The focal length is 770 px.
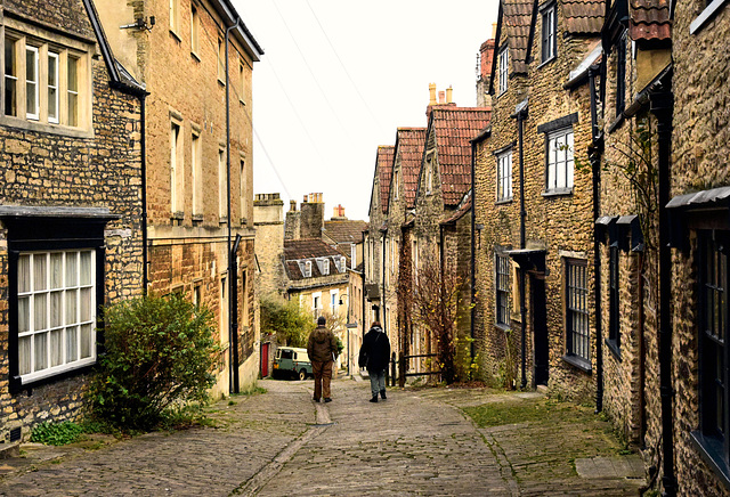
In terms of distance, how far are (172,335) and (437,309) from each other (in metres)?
10.3

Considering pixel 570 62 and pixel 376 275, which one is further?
pixel 376 275

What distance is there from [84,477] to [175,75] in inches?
365

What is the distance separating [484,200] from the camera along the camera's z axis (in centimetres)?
2128

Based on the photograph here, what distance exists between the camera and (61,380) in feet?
37.1

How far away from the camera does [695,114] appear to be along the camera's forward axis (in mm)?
6152

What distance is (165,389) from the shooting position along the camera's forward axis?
12367mm

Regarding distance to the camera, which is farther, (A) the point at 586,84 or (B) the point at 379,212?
(B) the point at 379,212

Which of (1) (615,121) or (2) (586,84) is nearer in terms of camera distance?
(1) (615,121)

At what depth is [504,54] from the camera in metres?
19.6

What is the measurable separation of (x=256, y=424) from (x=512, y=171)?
8.69 meters

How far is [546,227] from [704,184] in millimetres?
9967

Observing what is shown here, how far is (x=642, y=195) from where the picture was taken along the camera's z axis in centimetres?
845

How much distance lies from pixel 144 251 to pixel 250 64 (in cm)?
1334

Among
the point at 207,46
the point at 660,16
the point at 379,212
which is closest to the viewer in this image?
the point at 660,16

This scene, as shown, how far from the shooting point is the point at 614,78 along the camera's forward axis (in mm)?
11188

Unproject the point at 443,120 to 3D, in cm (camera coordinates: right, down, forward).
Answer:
(254, -417, 2489)

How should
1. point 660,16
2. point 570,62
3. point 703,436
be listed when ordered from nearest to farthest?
point 703,436, point 660,16, point 570,62

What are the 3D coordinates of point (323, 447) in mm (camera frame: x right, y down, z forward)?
(-631, 3019, 11617)

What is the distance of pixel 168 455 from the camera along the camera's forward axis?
34.2 ft

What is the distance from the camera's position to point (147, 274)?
13914mm

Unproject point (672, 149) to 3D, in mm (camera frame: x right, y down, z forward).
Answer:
(2866, -920, 7141)

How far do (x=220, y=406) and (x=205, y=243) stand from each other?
400 centimetres
